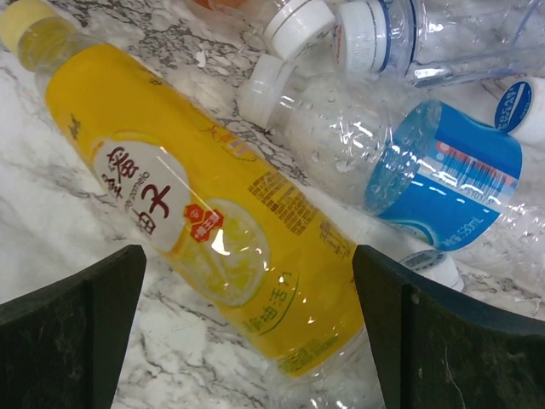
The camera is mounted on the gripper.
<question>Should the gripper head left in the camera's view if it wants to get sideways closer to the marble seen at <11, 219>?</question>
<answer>yes</answer>
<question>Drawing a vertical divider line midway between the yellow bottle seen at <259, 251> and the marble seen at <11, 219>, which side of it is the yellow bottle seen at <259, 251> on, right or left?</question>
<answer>right</answer>
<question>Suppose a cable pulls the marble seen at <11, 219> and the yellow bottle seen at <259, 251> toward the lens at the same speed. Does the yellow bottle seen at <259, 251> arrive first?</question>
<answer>yes</answer>
